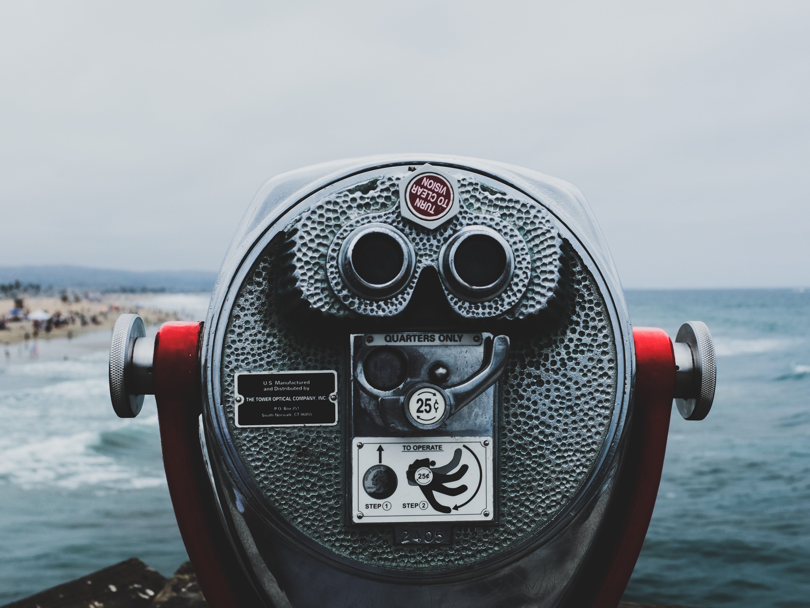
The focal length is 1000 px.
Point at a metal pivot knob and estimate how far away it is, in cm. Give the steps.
Location: (130, 366)
Edges: (128, 417), (131, 314)
Apparent size = sqrt((131 - 128)^2 + (417 - 314)^2) = 103 px
Physical size ≈ 7.5 cm
Distance from the camera = focal length * physical size / apparent size = 1000 * 7.5 / 103 = 72.8 cm
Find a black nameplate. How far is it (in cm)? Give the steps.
Location: (286, 399)
Edges: (235, 400), (335, 397)
Apparent size = sqrt((335 - 235)^2 + (400 - 397)^2) = 100 px
Physical size ≈ 6.8 cm
Distance from the camera = focal length * physical size / apparent size = 1000 * 6.8 / 100 = 68.0 cm
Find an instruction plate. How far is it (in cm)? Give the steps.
Location: (422, 480)
Edges: (351, 481), (493, 477)
Apparent size = sqrt((493 - 351)^2 + (481 - 477)^2) = 142 px
Physical size ≈ 9.6 cm
Distance from the camera = focal length * physical size / apparent size = 1000 * 9.6 / 142 = 67.6 cm
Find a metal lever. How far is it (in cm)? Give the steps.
Location: (448, 394)
Edges: (377, 402), (504, 370)
Apparent size = sqrt((504 - 377)^2 + (402 - 370)^2) = 131 px
Physical size ≈ 8.6 cm
Distance from the camera = focal length * physical size / apparent size = 1000 * 8.6 / 131 = 65.6 cm
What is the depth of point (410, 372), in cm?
67.4
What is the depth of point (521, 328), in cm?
68.5
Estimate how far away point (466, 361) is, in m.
0.676
